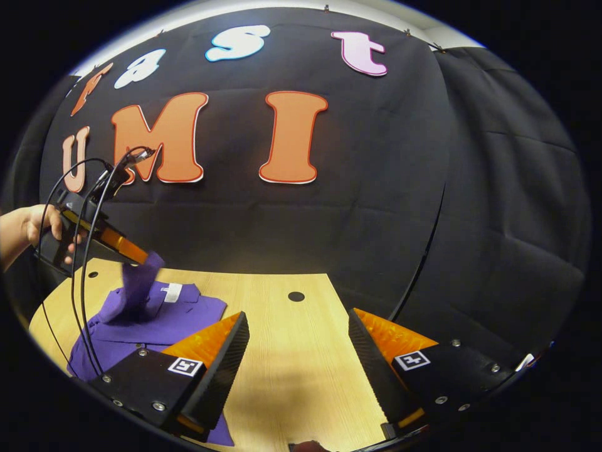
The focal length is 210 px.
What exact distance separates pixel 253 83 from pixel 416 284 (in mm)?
973

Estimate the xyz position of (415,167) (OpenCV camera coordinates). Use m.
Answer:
(0.368, -0.213, 0.548)

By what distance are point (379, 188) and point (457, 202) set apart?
29.5 centimetres

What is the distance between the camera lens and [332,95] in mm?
432

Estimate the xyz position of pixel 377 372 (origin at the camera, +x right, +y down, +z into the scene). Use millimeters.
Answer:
(41, 85, 72)

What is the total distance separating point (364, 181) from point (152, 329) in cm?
72.4

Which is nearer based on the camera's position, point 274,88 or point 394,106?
point 274,88

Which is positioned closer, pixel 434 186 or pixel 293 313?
pixel 293 313

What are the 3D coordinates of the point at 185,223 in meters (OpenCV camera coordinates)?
(-0.351, -0.010, 0.545)

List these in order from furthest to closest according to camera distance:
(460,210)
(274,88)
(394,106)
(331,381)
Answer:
(460,210), (394,106), (274,88), (331,381)

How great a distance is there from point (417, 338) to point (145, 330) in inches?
20.32

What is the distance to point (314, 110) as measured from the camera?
44.8cm

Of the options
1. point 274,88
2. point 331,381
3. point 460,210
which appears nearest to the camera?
point 331,381

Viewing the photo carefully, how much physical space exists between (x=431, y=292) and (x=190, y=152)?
0.972 m

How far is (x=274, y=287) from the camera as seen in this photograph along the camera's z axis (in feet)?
2.050

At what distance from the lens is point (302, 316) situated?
19.37 inches

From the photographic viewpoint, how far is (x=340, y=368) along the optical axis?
31.5 cm

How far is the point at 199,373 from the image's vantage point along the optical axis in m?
0.056

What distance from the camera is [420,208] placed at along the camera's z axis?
1.978 feet

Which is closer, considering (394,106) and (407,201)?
(394,106)

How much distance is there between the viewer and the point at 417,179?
1.847 feet

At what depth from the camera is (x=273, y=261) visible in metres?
0.667

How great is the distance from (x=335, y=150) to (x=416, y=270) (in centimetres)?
60.8
